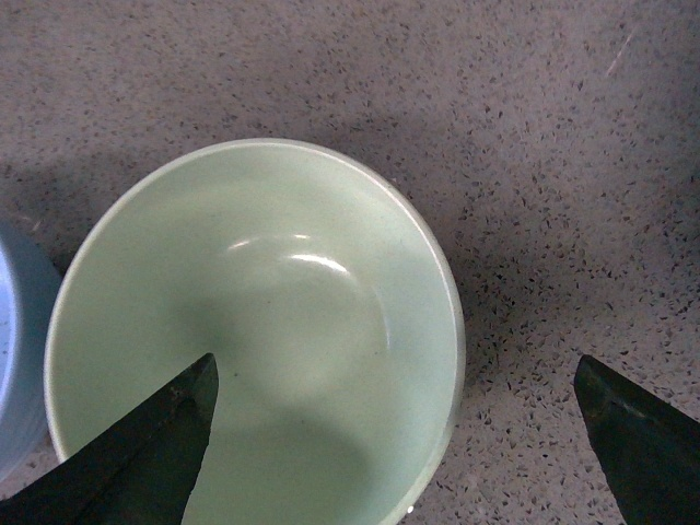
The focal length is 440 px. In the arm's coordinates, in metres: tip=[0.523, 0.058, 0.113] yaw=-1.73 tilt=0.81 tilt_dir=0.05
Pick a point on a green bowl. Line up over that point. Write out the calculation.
Green bowl: pixel (266, 254)
Going straight down, the gripper lands at: (407, 374)
Offset right in the image ≈ -0.056 m
Offset up in the image ≈ 0.047 m
Image right, in the arm's axes = (cos(yaw), sin(yaw)) = (cos(-1.73), sin(-1.73)) = (-0.159, -0.987)
Image up, in the arm's axes = (-sin(yaw), cos(yaw)) = (0.987, -0.159)
Move = offset right × image right + offset up × image up = -0.056 × (-0.159, -0.987) + 0.047 × (0.987, -0.159) = (0.055, 0.048) m
Goal = tip + move = (0.523, 0.058) + (0.055, 0.048) = (0.578, 0.106) m
Distance to move = √(0.055² + 0.048²) = 0.073 m
Lined up before the move (within 0.02 m)? 0.073 ≥ 0.02, so no
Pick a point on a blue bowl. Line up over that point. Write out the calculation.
Blue bowl: pixel (30, 281)
Going straight down, the gripper lands at: (407, 374)
Offset right in the image ≈ -0.130 m
Offset up in the image ≈ 0.029 m
Image right, in the arm's axes = (cos(yaw), sin(yaw)) = (cos(-1.73), sin(-1.73)) = (-0.159, -0.987)
Image up, in the arm's axes = (-sin(yaw), cos(yaw)) = (0.987, -0.159)
Move = offset right × image right + offset up × image up = -0.130 × (-0.159, -0.987) + 0.029 × (0.987, -0.159) = (0.049, 0.124) m
Goal = tip + move = (0.523, 0.058) + (0.049, 0.124) = (0.572, 0.182) m
Distance to move = √(0.049² + 0.124²) = 0.133 m
Lined up before the move (within 0.02 m)? 0.133 ≥ 0.02, so no
